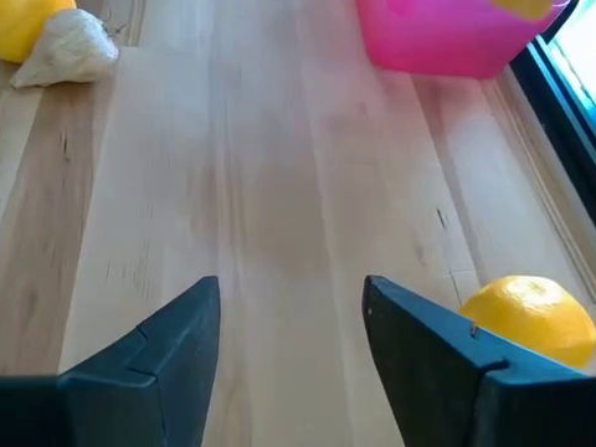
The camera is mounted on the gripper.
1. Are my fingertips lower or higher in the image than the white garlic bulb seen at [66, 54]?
Lower
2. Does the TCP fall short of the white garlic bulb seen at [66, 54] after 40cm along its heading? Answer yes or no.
No
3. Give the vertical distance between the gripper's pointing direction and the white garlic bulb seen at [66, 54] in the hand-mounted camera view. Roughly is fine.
Up: 7cm
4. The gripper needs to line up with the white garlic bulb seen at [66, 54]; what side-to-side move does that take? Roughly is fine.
Left: 13cm
